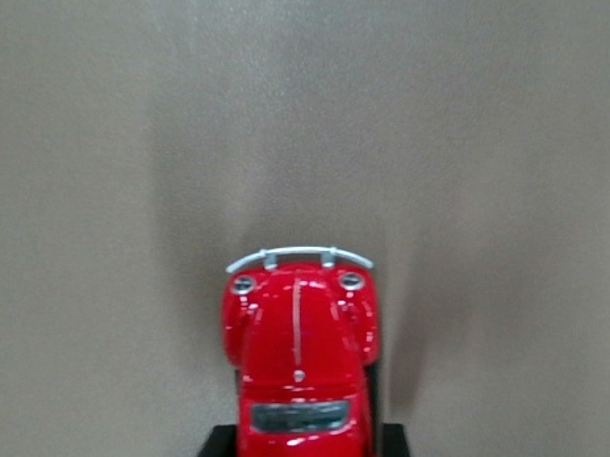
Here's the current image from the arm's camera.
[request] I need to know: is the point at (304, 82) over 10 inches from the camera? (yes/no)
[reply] no
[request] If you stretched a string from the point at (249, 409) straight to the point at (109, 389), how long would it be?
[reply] around 2.2 inches
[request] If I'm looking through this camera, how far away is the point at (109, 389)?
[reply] around 6.4 inches
